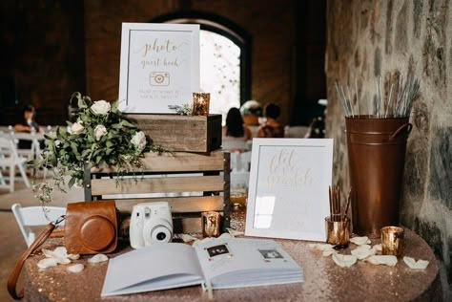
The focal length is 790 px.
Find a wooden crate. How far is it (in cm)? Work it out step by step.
Pixel: (171, 183)
Edges: (85, 184), (228, 186)
Span in the image = √((228 − 85)² + (186 − 184)²) = 143 px
Physical span ≈ 37.4 cm
Distance from the camera = focal length × physical span / span in the image = 790 × 37.4 / 143 = 206.6 cm
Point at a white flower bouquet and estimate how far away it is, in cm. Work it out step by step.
Pixel: (91, 145)
Edges: (33, 184), (134, 126)
Span in the image = √((134 − 33)² + (184 − 126)²) = 116 px
Physical span ≈ 29.8 cm
Distance from the camera = focal length × physical span / span in the image = 790 × 29.8 / 116 = 202.9 cm
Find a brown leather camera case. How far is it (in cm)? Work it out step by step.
Pixel: (91, 227)
Edges: (69, 252), (113, 201)
Span in the image = √((113 − 69)² + (252 − 201)²) = 67 px
Physical span ≈ 16.4 cm
Distance from the camera = focal length × physical span / span in the image = 790 × 16.4 / 67 = 193.4 cm
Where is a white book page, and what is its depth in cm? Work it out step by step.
Pixel: (243, 259)
Edges: (197, 257), (297, 265)
Span in the image = √((297 − 197)² + (265 − 257)²) = 100 px
Physical span ≈ 22.7 cm
Distance from the camera = focal length × physical span / span in the image = 790 × 22.7 / 100 = 179.3 cm
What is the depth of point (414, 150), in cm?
239.4
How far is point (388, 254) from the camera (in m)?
1.884
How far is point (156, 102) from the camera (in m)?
2.162
